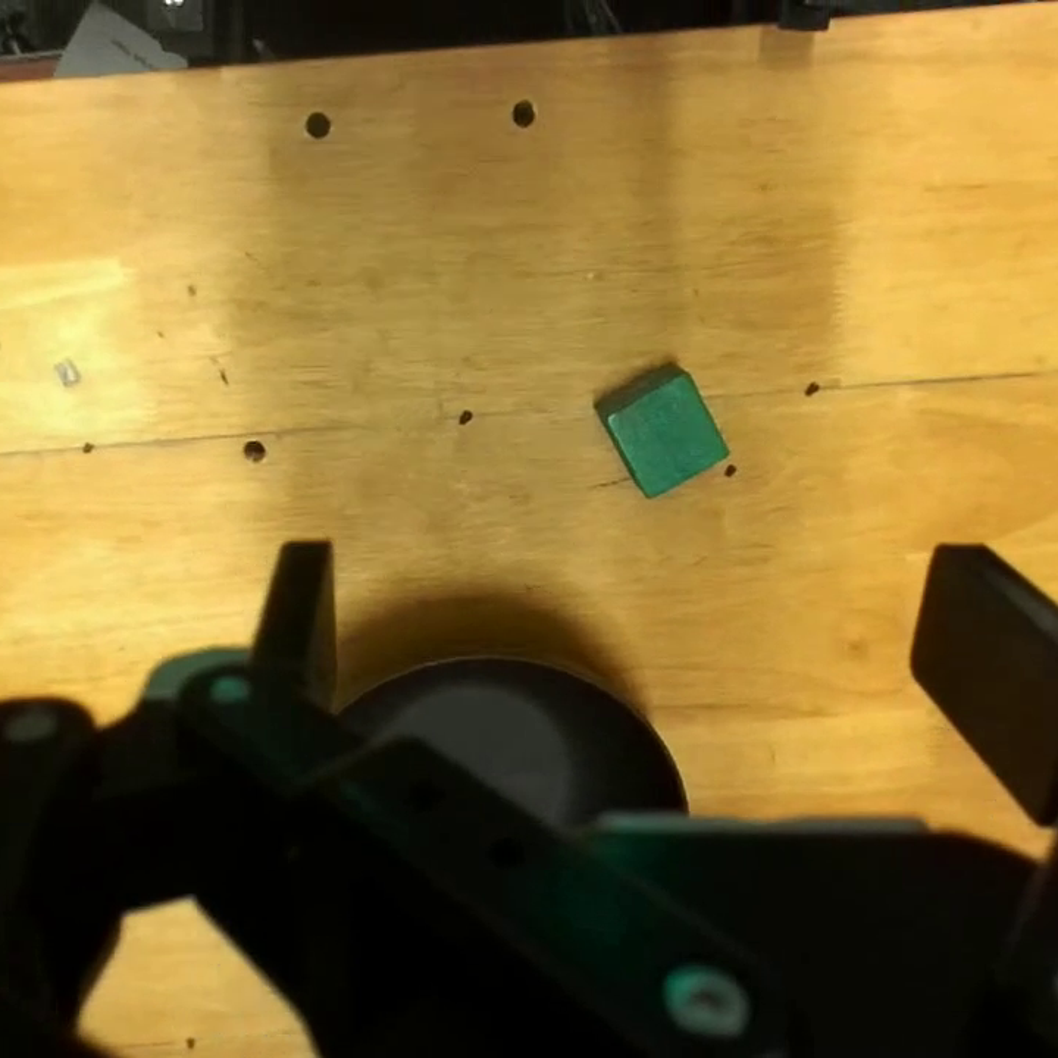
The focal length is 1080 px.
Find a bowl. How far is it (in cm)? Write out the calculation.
Pixel: (506, 728)
Edges: (402, 673), (686, 806)
Size in the image = sqrt((686 - 402)^2 + (806 - 673)^2) = 314 px
Physical size ≈ 14.0 cm
Depth = focal length * physical size / size in the image = 1080 * 14.0 / 314 = 48.2 cm
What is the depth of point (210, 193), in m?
0.44
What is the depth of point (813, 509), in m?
0.47
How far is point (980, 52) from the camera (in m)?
0.43
